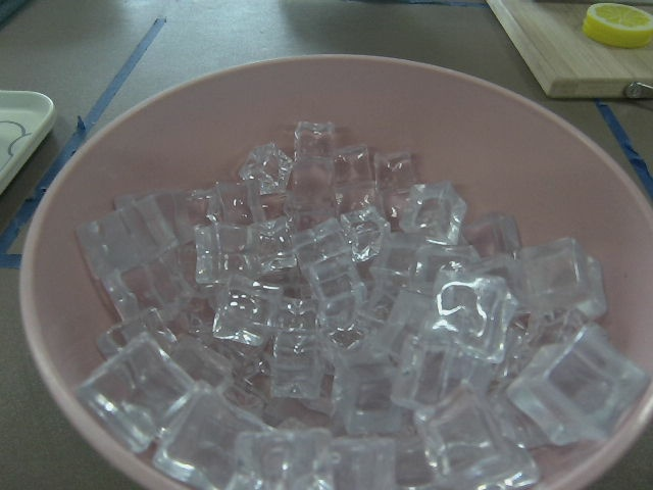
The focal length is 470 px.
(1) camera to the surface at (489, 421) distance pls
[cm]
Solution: 12.4
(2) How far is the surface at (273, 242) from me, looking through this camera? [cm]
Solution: 20.7
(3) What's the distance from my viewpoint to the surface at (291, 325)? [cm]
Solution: 19.3
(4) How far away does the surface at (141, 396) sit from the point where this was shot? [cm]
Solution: 12.9
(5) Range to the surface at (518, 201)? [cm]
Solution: 21.5
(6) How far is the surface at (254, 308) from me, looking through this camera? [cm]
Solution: 19.1
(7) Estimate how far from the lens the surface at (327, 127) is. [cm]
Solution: 23.3
